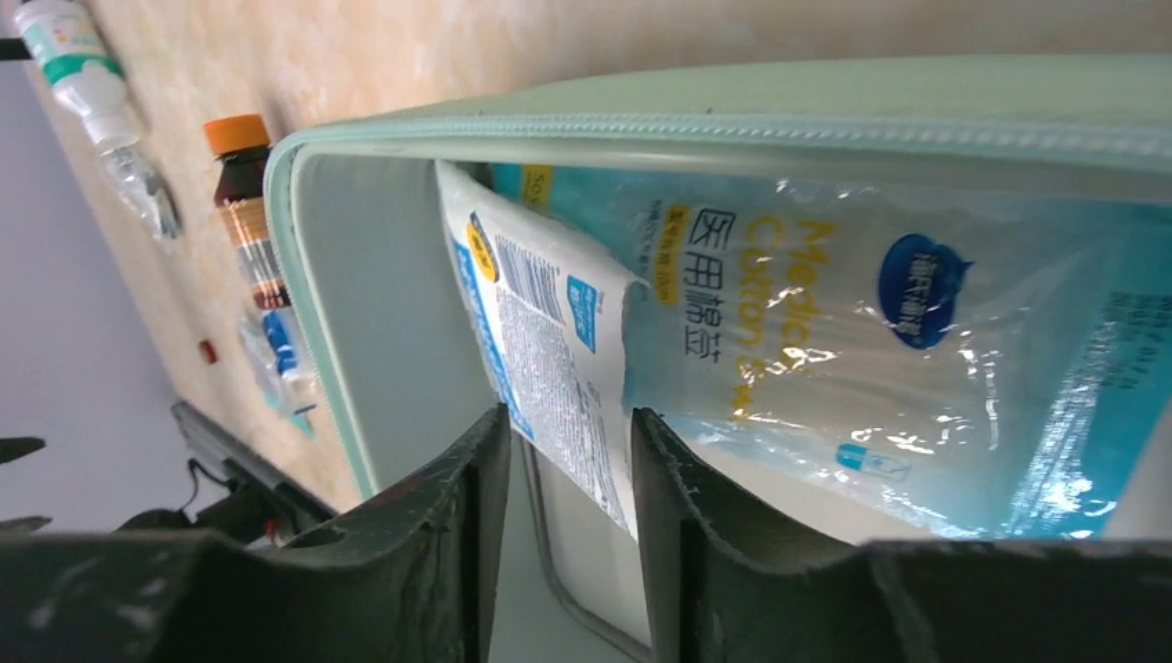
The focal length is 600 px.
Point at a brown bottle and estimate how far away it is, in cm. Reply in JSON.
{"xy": [238, 137], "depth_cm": 30.2}
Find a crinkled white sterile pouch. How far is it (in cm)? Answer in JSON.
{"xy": [897, 337], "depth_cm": 12.6}
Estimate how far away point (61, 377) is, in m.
0.783
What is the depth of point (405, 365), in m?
0.207
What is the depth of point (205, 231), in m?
0.477
